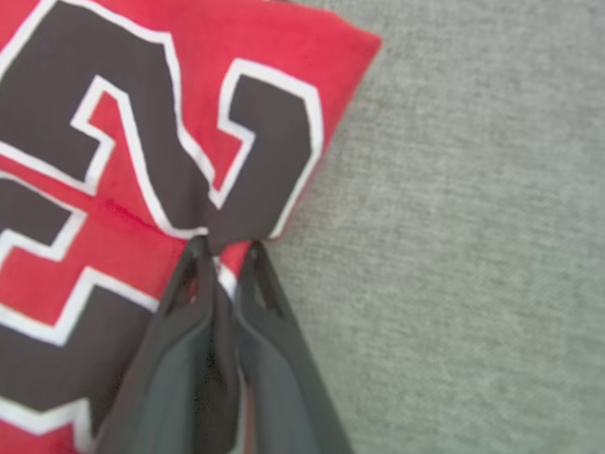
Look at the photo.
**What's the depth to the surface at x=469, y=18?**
approx. 11.6 centimetres

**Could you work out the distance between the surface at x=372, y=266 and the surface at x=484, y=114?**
approx. 4.4 centimetres

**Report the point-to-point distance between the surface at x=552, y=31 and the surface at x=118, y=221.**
approx. 11.1 centimetres

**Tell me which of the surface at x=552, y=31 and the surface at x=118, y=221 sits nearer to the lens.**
the surface at x=118, y=221

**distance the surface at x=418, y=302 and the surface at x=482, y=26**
approx. 6.9 centimetres

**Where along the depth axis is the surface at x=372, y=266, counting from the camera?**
approx. 9.9 centimetres

